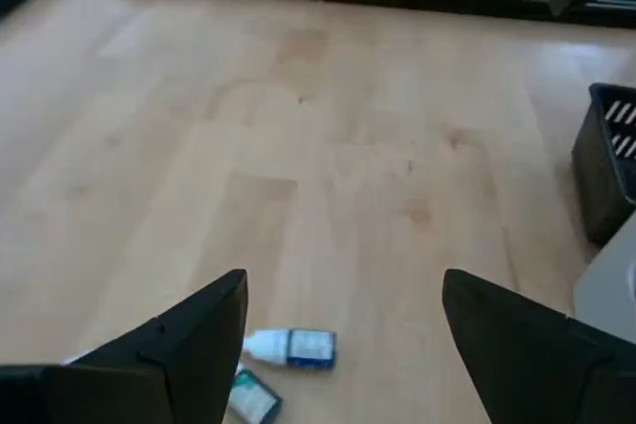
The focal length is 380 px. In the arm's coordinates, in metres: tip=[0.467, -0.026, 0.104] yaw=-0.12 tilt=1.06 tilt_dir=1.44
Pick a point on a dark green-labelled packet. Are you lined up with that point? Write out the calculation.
Dark green-labelled packet: pixel (249, 398)
Spot straight below the gripper: (323, 391)
Error right in the picture ≈ -0.034 m
Error up in the picture ≈ -0.008 m
Picture right, in the arm's axes = (cos(yaw), sin(yaw)) = (cos(-0.12), sin(-0.12)) = (0.993, -0.120)
Picture up, in the arm's axes = (-sin(yaw), cos(yaw)) = (0.120, 0.993)
Move = error right · picture right + error up · picture up = -0.034 · (0.993, -0.120) + (-0.008) · (0.120, 0.993) = (-0.035, -0.004) m
New position = tip + move = (0.467, -0.026) + (-0.035, -0.004) = (0.432, -0.030) m
Distance to move = √((-0.035)² + (-0.004)²) = 0.035 m
Lined up (within 0.02 m)? 0.035 ≥ 0.02, so no
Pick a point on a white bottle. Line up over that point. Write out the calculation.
White bottle: pixel (290, 346)
Spot straight below the gripper: (323, 391)
Error right in the picture ≈ -0.017 m
Error up in the picture ≈ 0.016 m
Picture right, in the arm's axes = (cos(yaw), sin(yaw)) = (cos(-0.12), sin(-0.12)) = (0.993, -0.120)
Picture up, in the arm's axes = (-sin(yaw), cos(yaw)) = (0.120, 0.993)
Move = error right · picture right + error up · picture up = -0.017 · (0.993, -0.120) + 0.016 · (0.120, 0.993) = (-0.015, 0.018) m
New position = tip + move = (0.467, -0.026) + (-0.015, 0.018) = (0.452, -0.008) m
Distance to move = √((-0.015)² + 0.018²) = 0.023 m
Lined up before moving (within 0.02 m)? 0.023 ≥ 0.02, so no
